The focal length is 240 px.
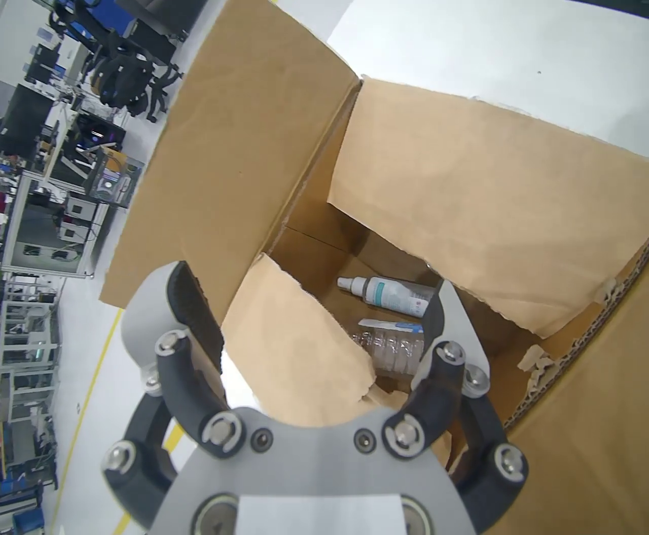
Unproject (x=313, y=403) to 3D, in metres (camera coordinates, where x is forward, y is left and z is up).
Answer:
(0.188, 0.002, -0.105)

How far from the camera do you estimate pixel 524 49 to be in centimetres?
27.7

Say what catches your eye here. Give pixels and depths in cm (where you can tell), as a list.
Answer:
- clear plastic bottle [393,346]
- white spray bottle [385,290]: 30.2 cm

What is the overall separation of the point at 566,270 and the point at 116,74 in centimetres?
336.1

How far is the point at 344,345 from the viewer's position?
18.1 centimetres

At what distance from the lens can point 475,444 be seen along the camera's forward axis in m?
0.070

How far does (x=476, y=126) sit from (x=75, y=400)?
4.333 meters

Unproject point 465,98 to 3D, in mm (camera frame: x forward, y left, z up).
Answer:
(163, -106, 122)

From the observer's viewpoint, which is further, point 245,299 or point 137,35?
point 137,35

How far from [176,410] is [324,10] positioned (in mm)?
2111

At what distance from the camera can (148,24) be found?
232.4 centimetres

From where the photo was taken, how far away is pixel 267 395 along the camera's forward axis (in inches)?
8.74

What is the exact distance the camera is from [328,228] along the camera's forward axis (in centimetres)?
30.4

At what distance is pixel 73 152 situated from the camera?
2263 mm

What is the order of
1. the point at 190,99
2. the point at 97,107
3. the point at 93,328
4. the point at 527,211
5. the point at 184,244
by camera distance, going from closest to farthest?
the point at 527,211 → the point at 190,99 → the point at 184,244 → the point at 93,328 → the point at 97,107

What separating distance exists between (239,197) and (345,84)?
0.144 metres

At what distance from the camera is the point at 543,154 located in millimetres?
134

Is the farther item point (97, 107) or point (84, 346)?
point (97, 107)
